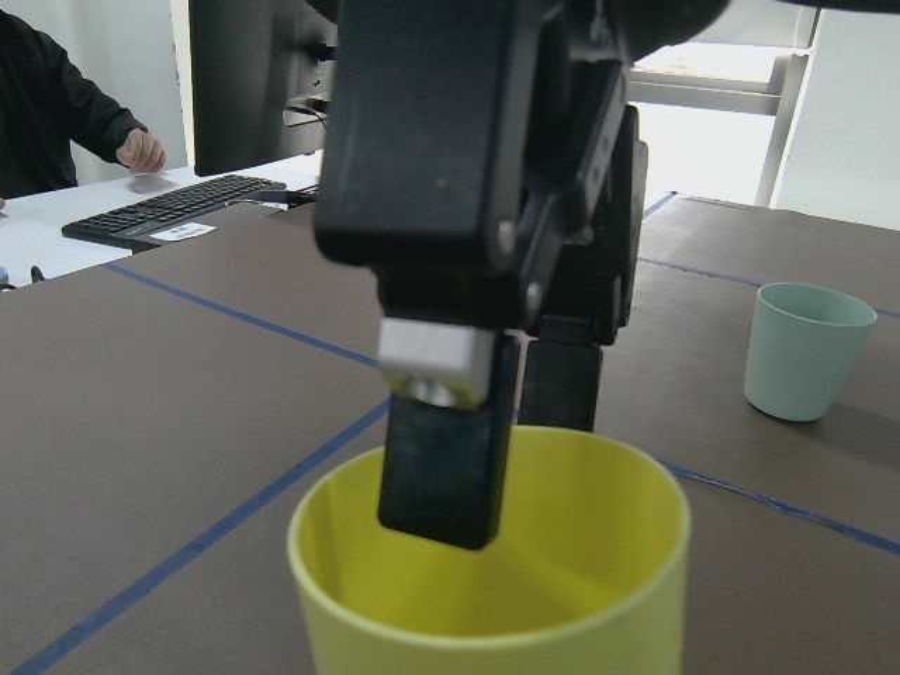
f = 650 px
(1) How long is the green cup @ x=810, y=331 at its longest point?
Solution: 101 mm.
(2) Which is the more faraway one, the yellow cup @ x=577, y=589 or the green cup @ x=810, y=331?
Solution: The green cup.
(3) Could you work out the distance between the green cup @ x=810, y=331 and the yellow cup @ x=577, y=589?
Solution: 356 mm.
